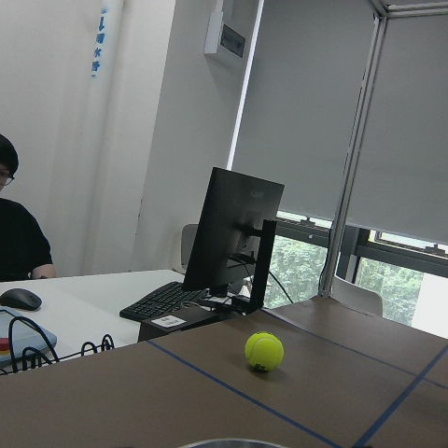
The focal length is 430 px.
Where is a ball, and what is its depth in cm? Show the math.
Pixel: (264, 350)
Edge pixels: (264, 331), (264, 371)
Size in the image = 371 - 331 = 40 px
Actual size ≈ 6.7 cm
Distance = focal length * actual size / size in the image = 430 * 6.7 / 40 = 72.0 cm
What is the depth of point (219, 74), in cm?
273.6
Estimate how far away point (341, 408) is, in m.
0.688
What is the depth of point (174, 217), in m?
2.609
